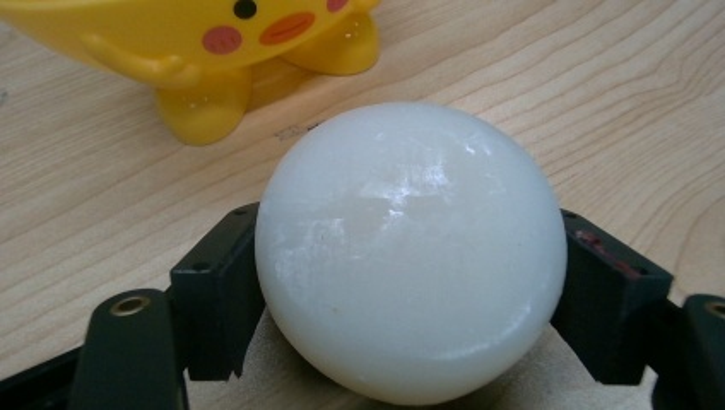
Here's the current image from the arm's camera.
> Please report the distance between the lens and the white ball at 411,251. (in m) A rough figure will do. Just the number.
0.07
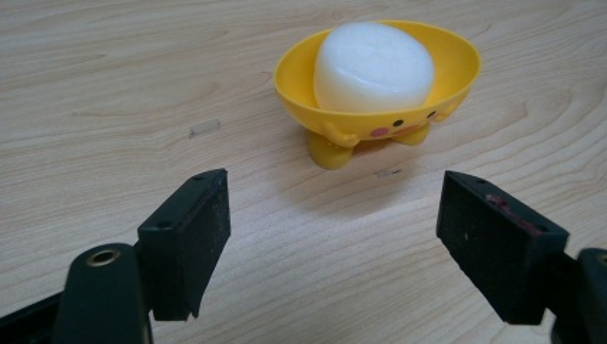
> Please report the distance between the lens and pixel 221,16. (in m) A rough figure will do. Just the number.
0.28
